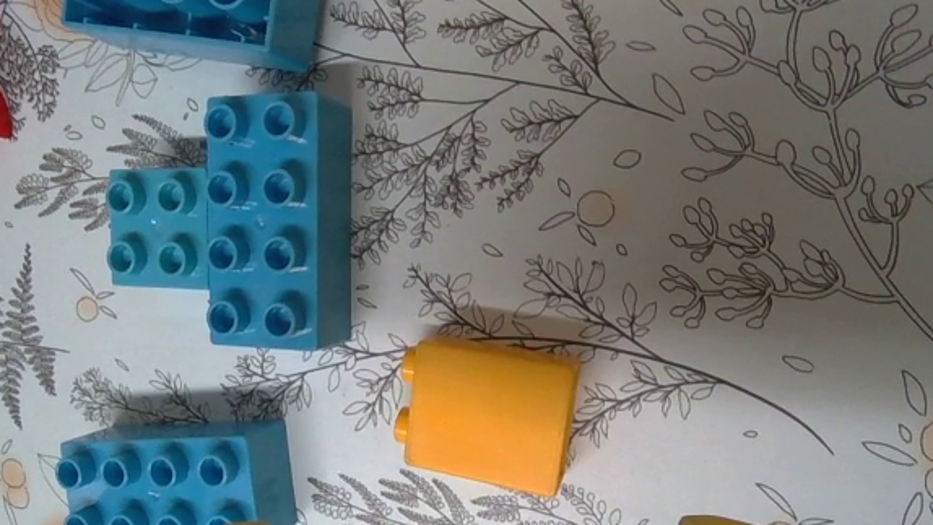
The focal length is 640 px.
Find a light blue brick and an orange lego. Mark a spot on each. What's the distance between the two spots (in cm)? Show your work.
Light blue brick: at (147, 486), depth ≈ 17.4 cm
Orange lego: at (486, 416), depth ≈ 15.0 cm
Difference across the image ≈ 9.6 cm
Depth difference = 17.4 - 15.0 = 2.4 cm
Distance = √(difference across the image² + depth difference²) = √(9.6² + 2.4²) = 9.9 cm
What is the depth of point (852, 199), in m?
0.140
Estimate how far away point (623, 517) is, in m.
0.159
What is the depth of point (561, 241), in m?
0.158
